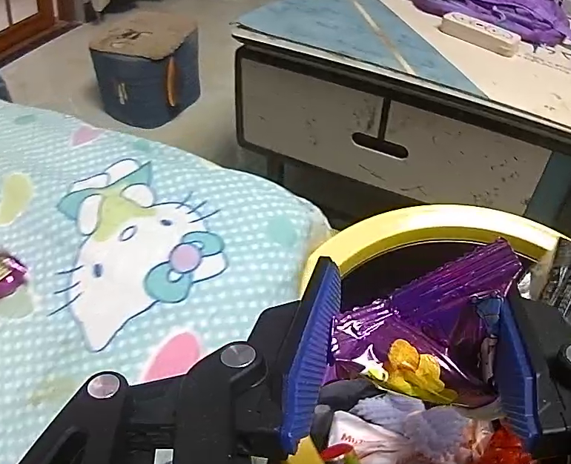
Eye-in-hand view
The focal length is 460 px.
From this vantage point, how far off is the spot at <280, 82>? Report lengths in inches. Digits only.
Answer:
31.8
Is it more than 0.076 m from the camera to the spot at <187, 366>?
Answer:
yes
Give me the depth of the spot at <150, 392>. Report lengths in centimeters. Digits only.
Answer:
8.4
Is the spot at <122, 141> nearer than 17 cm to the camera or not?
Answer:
no
